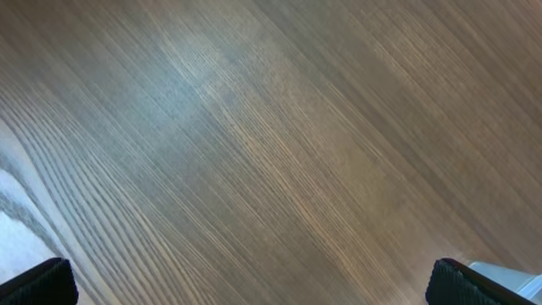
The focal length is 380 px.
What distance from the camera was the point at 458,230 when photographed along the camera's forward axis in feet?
1.361

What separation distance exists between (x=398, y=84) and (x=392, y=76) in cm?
1.1

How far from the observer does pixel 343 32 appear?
414 mm

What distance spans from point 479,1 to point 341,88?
19.6 centimetres

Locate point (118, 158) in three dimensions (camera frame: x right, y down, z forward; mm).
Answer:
(-156, 6, 377)

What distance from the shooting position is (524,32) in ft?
1.439

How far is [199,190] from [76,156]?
0.129 metres

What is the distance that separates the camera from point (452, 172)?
41.8 centimetres

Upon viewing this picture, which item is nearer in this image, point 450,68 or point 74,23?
point 74,23

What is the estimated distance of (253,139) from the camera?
395 millimetres

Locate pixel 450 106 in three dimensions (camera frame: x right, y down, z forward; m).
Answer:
(0.199, -0.051, 0.423)

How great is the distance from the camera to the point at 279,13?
407mm

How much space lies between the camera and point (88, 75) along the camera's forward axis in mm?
378

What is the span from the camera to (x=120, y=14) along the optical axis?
38.6 cm

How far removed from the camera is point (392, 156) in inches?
16.20

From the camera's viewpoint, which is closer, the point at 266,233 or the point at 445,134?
the point at 266,233

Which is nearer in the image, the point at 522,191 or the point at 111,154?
the point at 111,154

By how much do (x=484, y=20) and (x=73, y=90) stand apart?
46.1 cm

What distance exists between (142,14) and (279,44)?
0.149 m

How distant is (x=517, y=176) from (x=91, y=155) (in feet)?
1.509

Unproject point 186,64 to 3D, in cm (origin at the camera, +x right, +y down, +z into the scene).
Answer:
(-8.9, -9.3, 39.1)
